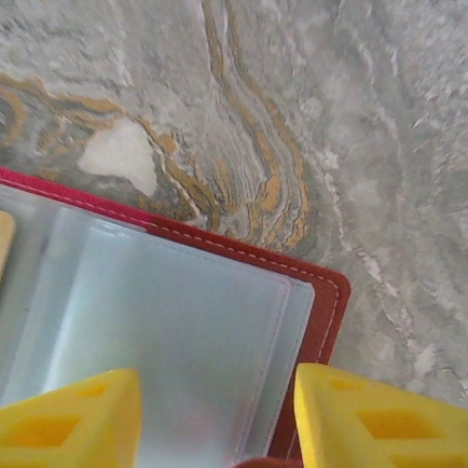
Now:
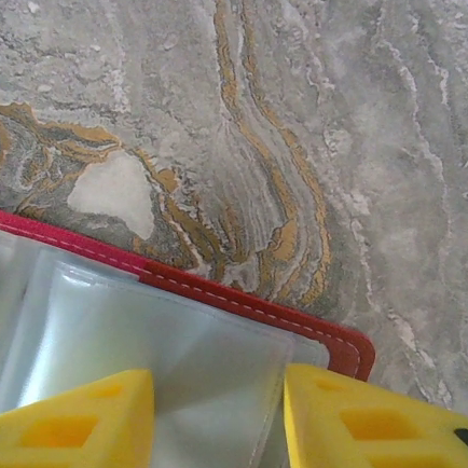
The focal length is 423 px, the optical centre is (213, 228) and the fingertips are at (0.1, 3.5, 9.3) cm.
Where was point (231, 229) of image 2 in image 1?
[223, 184]
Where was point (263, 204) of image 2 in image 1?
[250, 162]
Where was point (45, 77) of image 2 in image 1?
[55, 55]
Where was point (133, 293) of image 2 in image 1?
[145, 243]
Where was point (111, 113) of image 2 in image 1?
[115, 86]
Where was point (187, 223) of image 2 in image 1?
[185, 181]
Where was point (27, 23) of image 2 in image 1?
[37, 7]
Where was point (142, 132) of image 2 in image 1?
[144, 102]
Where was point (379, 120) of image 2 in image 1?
[343, 89]
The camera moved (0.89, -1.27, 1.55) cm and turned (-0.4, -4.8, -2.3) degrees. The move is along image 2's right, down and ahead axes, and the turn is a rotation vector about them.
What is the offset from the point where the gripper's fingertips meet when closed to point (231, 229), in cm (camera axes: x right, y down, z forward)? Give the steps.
In image 1: (223, 184)
Lens distortion: small
With the camera's turn undone = (223, 184) rotated by (0.4, 4.8, 2.3) degrees = (260, 182)
Parallax in y = 182 - 229 = -47 px
Pixels from centre = 182 - 228 = -46 px
Depth = (focal length × move down - pixels from centre × move ahead) / parallax = (423 × (-1.27) - (-46) × 1.55) / (-47) = (-537.21 - (-71.3)) / (-47) = -465.91 / (-47) = 9.9 cm
Right of the camera = (x - centre x) × depth / focal length = (231 - 213) × 9.9 / 423 = 0.4 cm
Down from the camera = (y - centre y) × depth / focal length = (229 - 228) × 9.9 / 423 = 0.0 cm
Offset = (right, down, depth) - fingertips = (0.4, 0.0, 9.9) - (0.1, 3.5, 9.3) = (0.3, -3.5, 0.6) cm
Between the fingers? no
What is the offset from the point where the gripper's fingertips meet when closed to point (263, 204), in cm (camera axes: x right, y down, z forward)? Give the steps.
In image 1: (250, 162)
Lens distortion: small
With the camera's turn undone = (250, 162) rotated by (0.4, 4.8, 2.3) degrees = (289, 160)
Parallax in y = 160 - 204 = -44 px
Pixels from centre = 160 - 228 = -68 px
Depth = (focal length × move down - pixels from centre × move ahead) / parallax = (423 × (-1.27) - (-68) × 1.55) / (-44) = (-537.21 - (-105.4)) / (-44) = -431.81 / (-44) = 9.8 cm
Right of the camera = (x - centre x) × depth / focal length = (263 - 213) × 9.8 / 423 = 1.2 cm
Down from the camera = (y - centre y) × depth / focal length = (204 - 228) × 9.8 / 423 = -0.6 cm
Offset = (right, down, depth) - fingertips = (1.2, -0.6, 9.8) - (0.1, 3.5, 9.3) = (1.1, -4.1, 0.5) cm
Between the fingers? no
